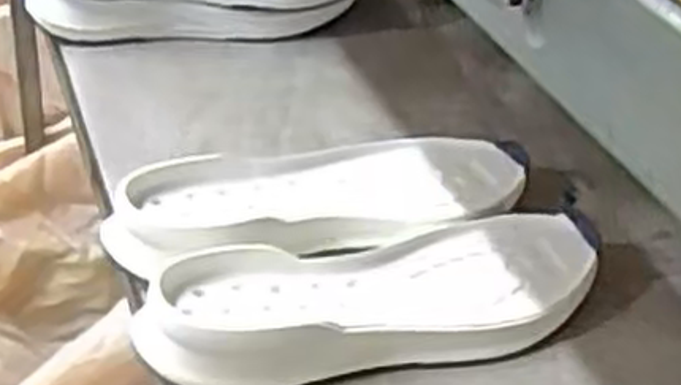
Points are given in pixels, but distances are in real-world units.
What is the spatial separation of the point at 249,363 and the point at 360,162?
0.24 meters

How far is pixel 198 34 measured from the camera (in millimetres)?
995

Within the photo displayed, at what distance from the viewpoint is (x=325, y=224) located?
74.9cm

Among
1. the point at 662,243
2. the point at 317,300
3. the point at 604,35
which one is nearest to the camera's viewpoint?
the point at 604,35

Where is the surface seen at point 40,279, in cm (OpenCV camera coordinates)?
(-42.0, 12.2, 159.1)

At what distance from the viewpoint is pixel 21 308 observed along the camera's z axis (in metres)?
1.62

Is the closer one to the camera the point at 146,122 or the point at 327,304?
the point at 327,304

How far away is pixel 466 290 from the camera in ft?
2.35

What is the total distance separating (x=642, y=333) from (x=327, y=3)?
446 millimetres

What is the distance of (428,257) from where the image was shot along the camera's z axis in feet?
2.42

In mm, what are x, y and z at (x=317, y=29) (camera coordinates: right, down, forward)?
(-21, -147, 1024)

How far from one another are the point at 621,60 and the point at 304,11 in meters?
0.83

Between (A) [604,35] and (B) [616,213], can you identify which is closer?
(A) [604,35]

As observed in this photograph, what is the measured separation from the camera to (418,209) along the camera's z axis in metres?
0.78

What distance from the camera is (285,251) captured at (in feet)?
2.31

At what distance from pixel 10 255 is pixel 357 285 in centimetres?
96.5

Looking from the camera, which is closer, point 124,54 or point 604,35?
point 604,35

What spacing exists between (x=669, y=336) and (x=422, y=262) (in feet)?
0.54

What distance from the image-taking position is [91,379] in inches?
47.45

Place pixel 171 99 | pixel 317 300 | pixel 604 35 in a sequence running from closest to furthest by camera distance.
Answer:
pixel 604 35, pixel 317 300, pixel 171 99

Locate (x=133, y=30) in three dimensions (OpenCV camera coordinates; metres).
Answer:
(-0.179, -0.140, 0.984)

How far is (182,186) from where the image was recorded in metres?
0.76
